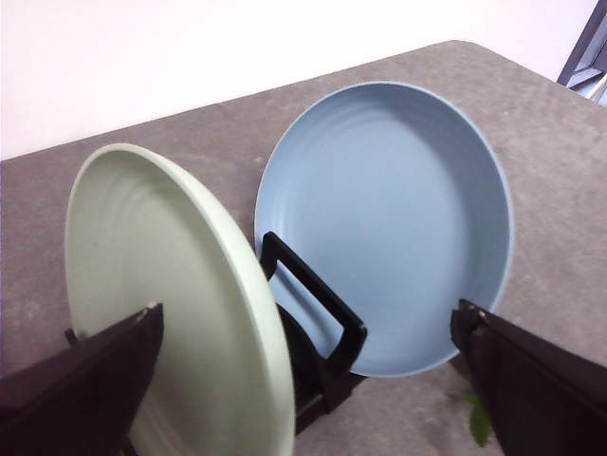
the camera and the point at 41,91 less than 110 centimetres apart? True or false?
True
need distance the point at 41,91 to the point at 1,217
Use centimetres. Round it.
14 centimetres
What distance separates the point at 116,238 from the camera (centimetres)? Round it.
25 centimetres
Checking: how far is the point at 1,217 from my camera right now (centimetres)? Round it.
42 centimetres
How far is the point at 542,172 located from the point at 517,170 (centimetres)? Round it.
3 centimetres
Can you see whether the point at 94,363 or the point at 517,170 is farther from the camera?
The point at 517,170
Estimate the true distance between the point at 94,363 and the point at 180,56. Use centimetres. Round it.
51 centimetres
